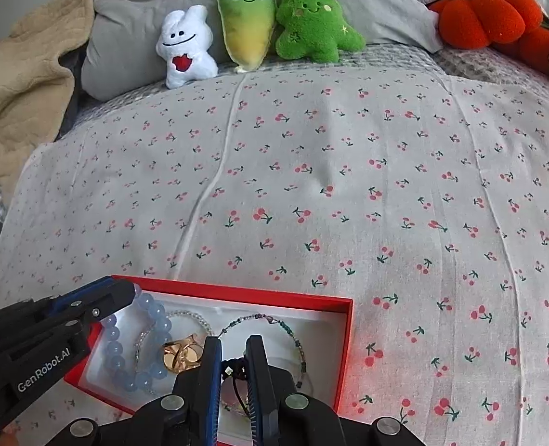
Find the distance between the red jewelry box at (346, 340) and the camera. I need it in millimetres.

141

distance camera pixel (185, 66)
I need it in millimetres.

515

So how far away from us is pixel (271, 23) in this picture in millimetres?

482

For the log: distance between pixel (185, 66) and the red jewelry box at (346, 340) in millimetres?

569

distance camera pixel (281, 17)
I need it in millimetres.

466

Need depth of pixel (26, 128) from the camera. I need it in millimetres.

608

